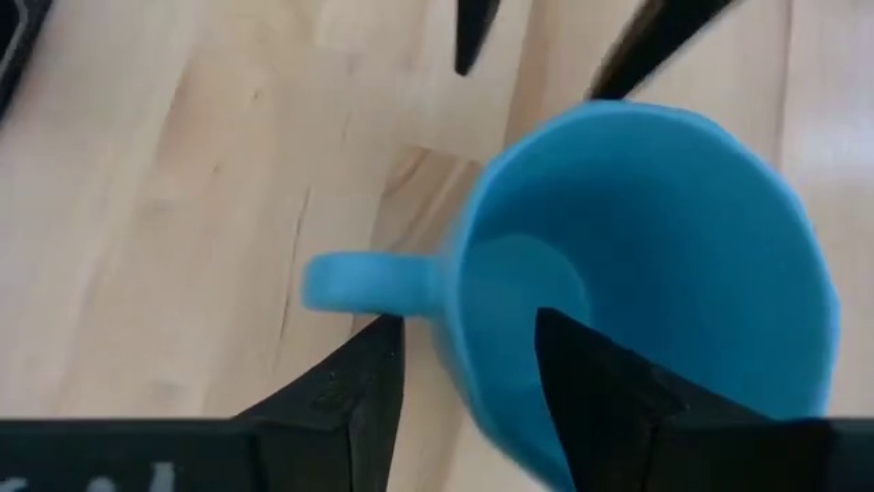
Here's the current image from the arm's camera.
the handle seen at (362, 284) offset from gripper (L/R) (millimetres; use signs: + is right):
-26
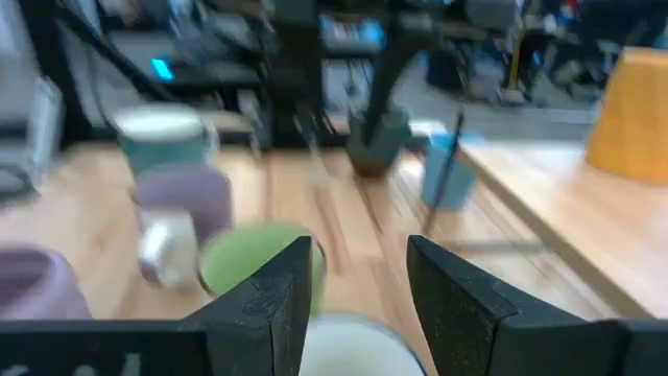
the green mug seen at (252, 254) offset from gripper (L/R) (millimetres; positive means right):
-74
